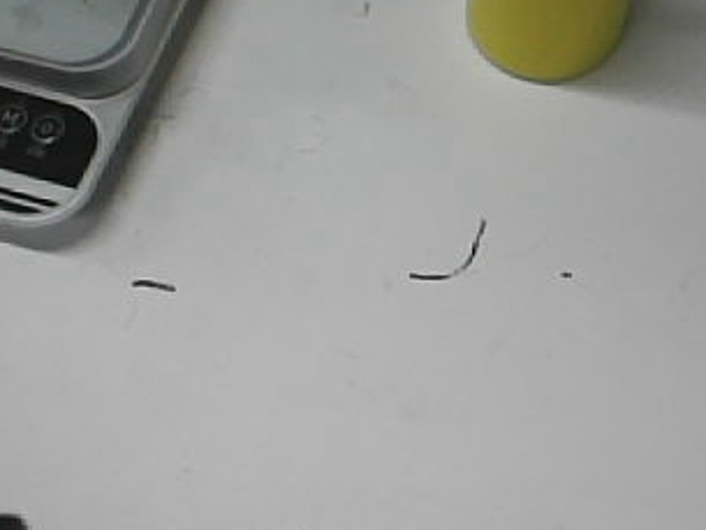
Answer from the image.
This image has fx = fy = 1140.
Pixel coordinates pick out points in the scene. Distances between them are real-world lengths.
The spot at pixel column 8, row 133 is how far from the spot at pixel column 540, row 181? Use a full sentence.

Measured point to point, the spot at pixel column 540, row 181 and the spot at pixel column 8, row 133 are 7.7 inches apart.

What is the distance between the camera and the spot at pixel column 137, row 410? Use a full sentence.

From where the picture was taken, the spot at pixel column 137, row 410 is about 15.3 inches away.

What is the true 3D distance from the spot at pixel column 605, row 415 to the spot at pixel column 137, row 410? Use a full sentence.

Measured in 3D, the distance from the spot at pixel column 605, row 415 to the spot at pixel column 137, row 410 is 6.2 inches.

